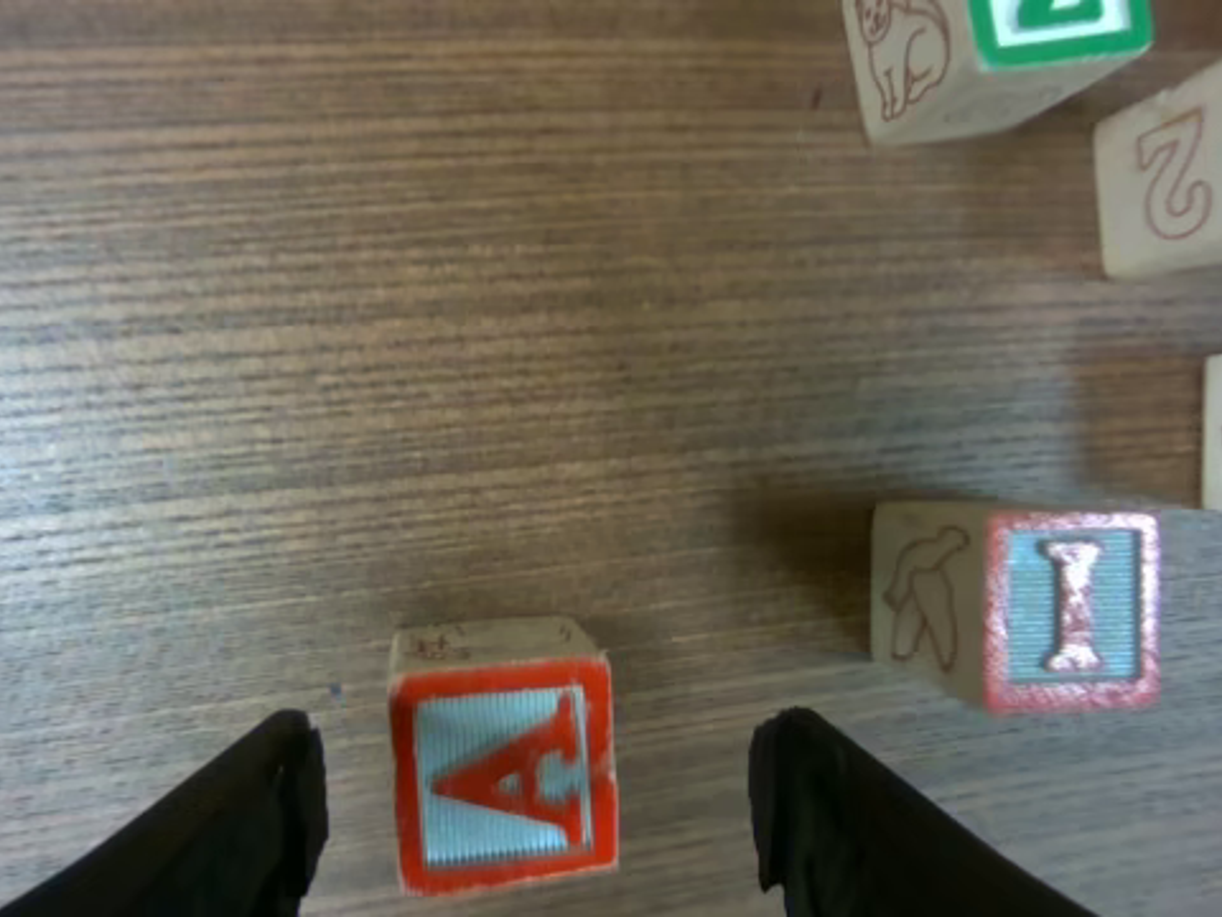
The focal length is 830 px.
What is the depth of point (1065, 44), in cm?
12.3
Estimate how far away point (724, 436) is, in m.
0.147
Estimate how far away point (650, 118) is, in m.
0.145
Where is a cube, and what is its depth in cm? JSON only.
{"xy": [1017, 589], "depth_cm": 12.1}
